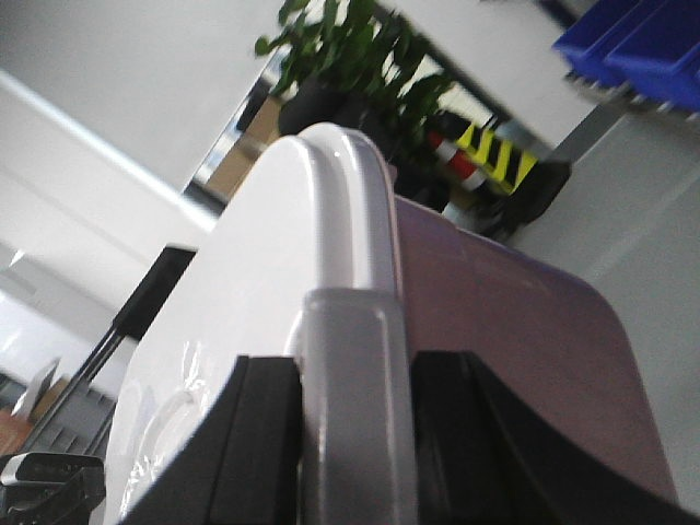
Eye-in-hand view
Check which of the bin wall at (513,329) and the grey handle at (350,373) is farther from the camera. bin wall
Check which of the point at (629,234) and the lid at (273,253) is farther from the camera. point at (629,234)
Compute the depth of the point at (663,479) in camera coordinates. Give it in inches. 8
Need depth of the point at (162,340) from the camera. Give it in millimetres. 285
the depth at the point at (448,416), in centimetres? 9
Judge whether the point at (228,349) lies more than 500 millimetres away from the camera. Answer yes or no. No.
